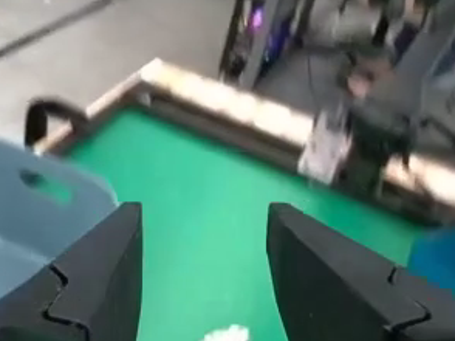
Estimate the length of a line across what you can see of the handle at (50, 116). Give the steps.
True span ≈ 7.9 cm
Opposite edges: (25, 126), (76, 107)
Span in the image = √((76 - 25)² + (126 - 107)²) = 54 px
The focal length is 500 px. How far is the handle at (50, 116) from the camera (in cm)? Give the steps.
Depth = focal length · true span / span in the image = 500 · 7.9 / 54 = 73.1 cm
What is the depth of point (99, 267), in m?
0.075
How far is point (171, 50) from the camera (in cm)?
293.4
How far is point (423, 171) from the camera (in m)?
0.759
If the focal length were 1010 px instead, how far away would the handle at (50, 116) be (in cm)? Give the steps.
Depth = focal length · true span / span in the image = 1010 · 7.9 / 54 = 147.8 cm
